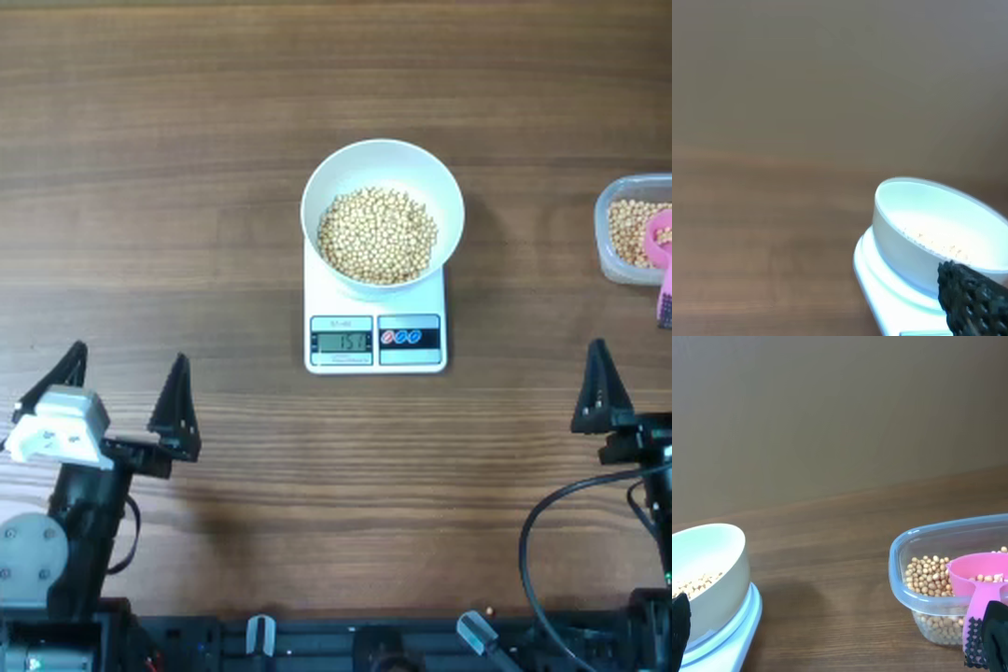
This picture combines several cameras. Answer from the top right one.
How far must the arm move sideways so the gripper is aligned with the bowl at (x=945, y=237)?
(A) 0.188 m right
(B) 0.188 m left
(A) 0.188 m right
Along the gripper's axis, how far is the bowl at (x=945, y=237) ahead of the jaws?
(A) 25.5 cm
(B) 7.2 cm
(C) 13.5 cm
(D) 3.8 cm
(A) 25.5 cm
